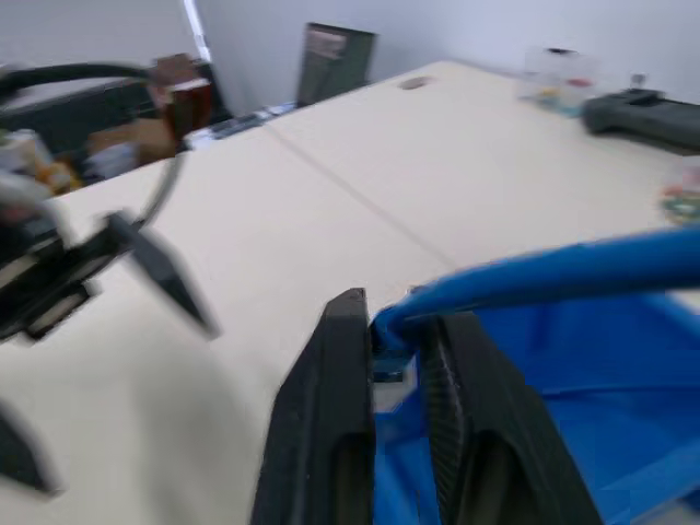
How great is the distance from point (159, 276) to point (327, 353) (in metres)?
0.133

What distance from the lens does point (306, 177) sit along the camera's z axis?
0.575 metres

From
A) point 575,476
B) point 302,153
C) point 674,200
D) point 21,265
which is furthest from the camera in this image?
point 302,153

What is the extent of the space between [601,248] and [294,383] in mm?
47

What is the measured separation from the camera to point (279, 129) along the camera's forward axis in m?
0.742

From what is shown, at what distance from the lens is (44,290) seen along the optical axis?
7.64 inches

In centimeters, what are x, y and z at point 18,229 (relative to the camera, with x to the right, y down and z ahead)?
(-13.6, -1.5, 17.8)

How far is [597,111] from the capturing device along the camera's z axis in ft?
1.799

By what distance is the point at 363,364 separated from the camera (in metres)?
0.067

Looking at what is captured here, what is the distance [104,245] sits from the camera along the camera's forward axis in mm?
205

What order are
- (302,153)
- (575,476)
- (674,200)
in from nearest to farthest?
(575,476)
(674,200)
(302,153)

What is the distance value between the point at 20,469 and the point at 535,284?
0.183 metres

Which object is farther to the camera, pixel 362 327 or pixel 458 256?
pixel 458 256

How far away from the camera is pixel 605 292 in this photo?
0.171 ft

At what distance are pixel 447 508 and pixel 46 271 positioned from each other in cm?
20.1

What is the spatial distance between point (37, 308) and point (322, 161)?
0.464 meters

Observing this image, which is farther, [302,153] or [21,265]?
[302,153]

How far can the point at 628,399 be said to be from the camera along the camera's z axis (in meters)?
0.240

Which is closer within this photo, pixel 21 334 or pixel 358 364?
pixel 358 364

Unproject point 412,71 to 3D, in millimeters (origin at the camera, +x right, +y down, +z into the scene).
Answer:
(133, -378, 838)

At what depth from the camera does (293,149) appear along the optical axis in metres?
0.665

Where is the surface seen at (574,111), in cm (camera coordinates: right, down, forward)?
(32.6, -21.9, 60.6)

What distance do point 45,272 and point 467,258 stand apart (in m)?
0.327
